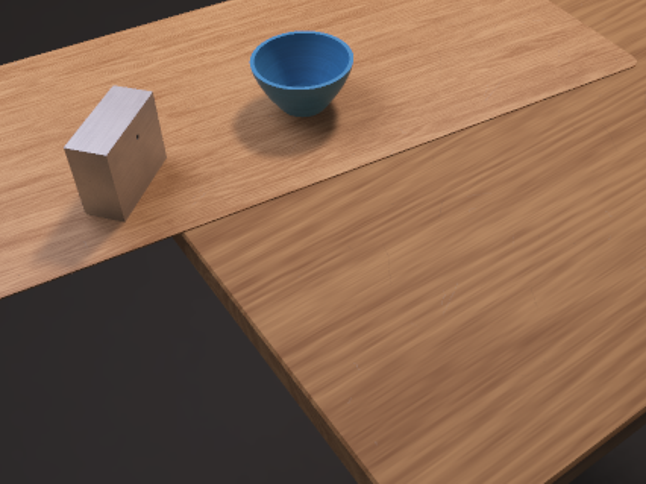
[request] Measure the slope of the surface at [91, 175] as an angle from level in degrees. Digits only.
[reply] 90
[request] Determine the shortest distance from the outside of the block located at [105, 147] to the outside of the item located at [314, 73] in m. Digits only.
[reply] 0.091
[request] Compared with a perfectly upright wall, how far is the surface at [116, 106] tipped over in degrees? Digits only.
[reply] 90
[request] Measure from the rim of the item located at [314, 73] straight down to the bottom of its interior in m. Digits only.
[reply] 0.042
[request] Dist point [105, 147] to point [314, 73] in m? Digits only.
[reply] 0.230
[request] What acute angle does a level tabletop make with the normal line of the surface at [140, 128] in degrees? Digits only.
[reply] 0
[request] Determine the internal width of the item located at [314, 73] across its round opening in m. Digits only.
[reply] 0.083
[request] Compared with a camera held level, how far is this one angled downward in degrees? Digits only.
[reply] 47
